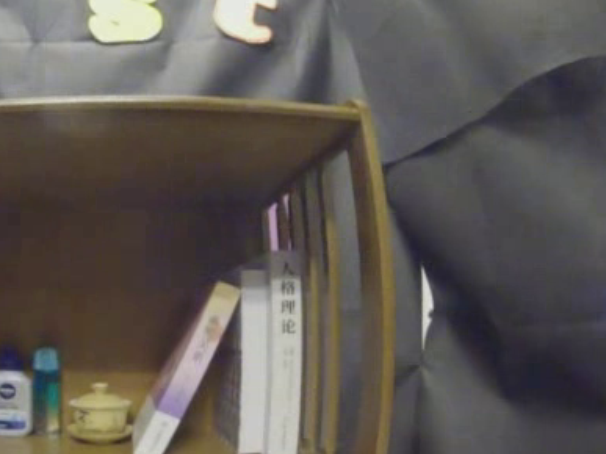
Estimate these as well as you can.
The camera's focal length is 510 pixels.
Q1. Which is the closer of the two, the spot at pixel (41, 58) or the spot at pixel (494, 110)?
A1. The spot at pixel (494, 110)

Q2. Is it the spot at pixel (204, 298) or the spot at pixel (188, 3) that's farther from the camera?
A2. The spot at pixel (188, 3)

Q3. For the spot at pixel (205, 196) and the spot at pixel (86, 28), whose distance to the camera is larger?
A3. The spot at pixel (86, 28)

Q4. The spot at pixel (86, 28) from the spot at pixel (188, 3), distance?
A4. Roughly 32.0 centimeters

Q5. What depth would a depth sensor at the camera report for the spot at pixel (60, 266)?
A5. Roughly 64.0 centimeters

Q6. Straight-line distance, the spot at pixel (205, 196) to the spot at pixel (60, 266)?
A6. Roughly 23.4 centimeters

